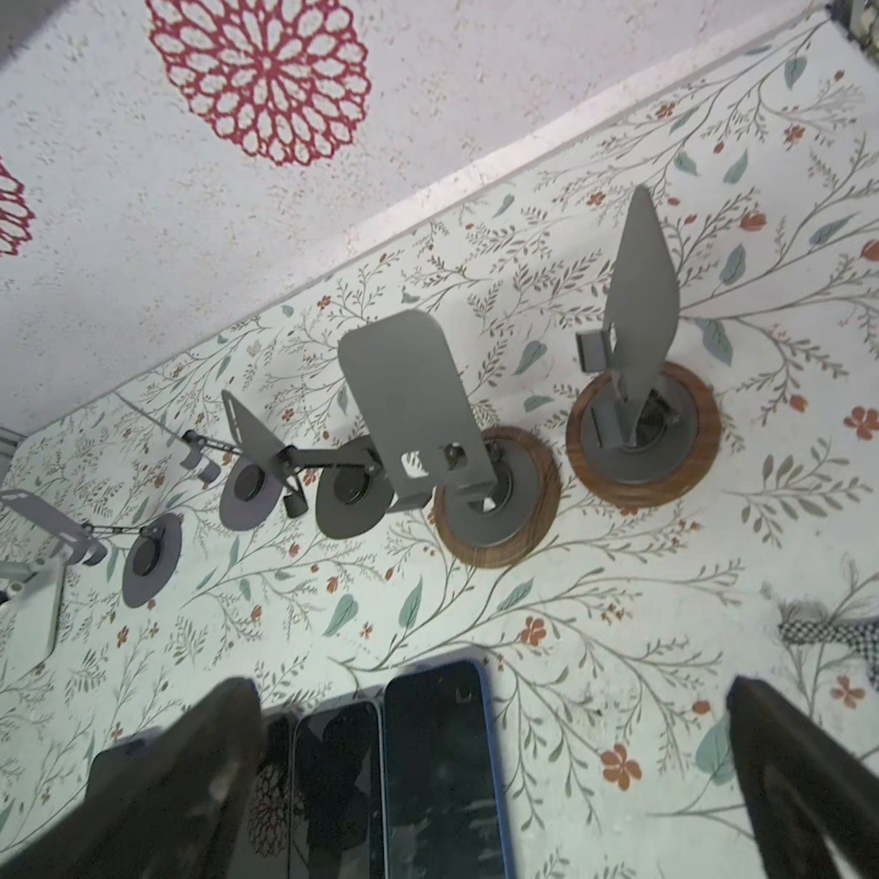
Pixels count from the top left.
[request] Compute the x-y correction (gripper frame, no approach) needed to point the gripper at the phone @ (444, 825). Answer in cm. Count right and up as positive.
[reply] (-2.8, -20.8)
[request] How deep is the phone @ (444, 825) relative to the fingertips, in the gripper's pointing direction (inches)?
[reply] 3.4
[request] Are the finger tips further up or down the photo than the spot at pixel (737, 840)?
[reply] up
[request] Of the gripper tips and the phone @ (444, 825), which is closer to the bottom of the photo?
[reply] the phone @ (444, 825)
